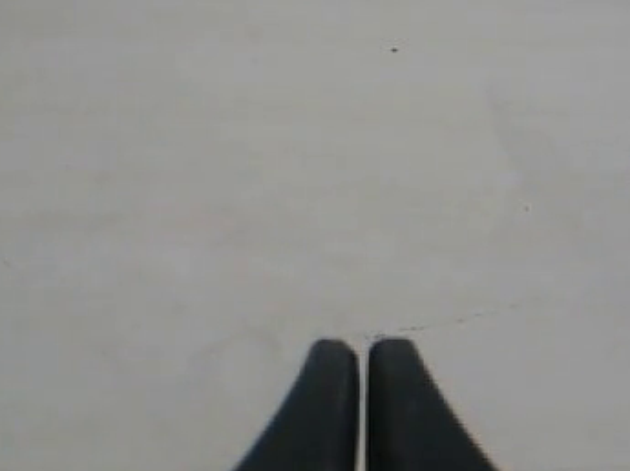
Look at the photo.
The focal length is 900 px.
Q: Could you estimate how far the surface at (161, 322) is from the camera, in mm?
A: 358 mm
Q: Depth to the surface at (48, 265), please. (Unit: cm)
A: 38 cm
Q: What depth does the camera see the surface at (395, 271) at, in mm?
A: 383 mm
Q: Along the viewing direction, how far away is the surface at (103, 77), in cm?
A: 49 cm
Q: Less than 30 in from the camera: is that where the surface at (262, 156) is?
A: Yes
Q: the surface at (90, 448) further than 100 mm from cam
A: Yes
